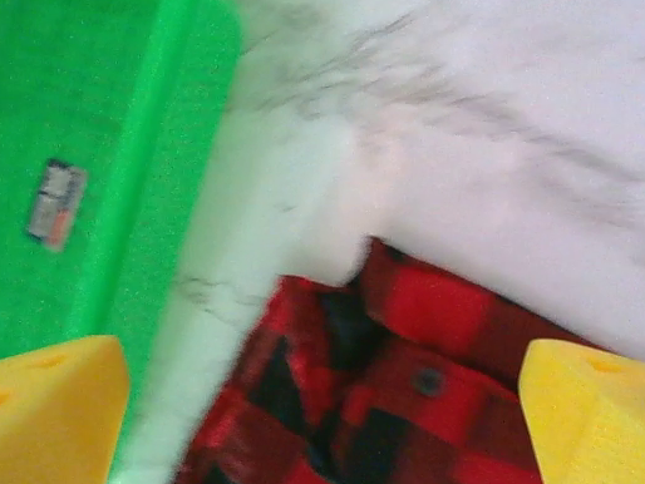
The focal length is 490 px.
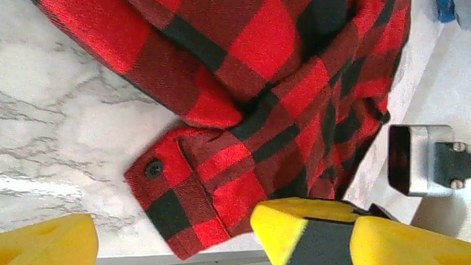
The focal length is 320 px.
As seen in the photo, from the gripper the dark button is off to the left.
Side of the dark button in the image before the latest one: right.
